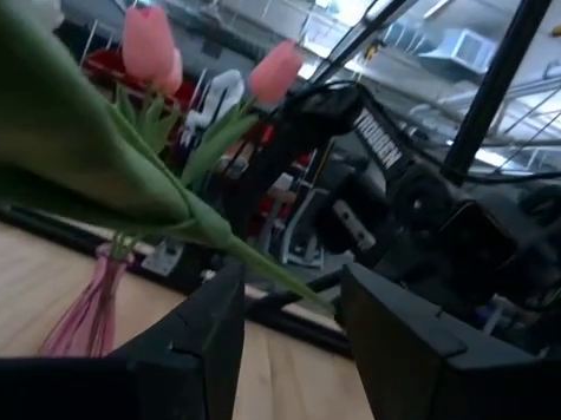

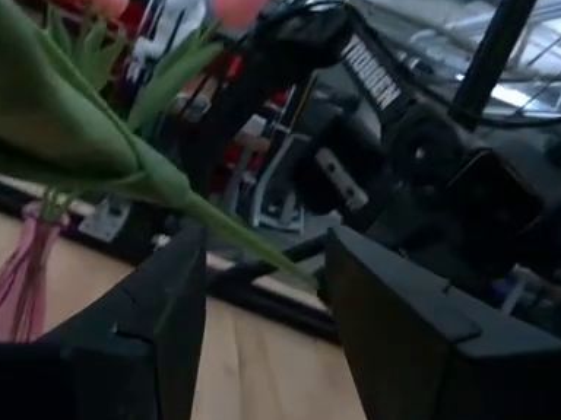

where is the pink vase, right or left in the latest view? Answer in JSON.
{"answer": "left"}

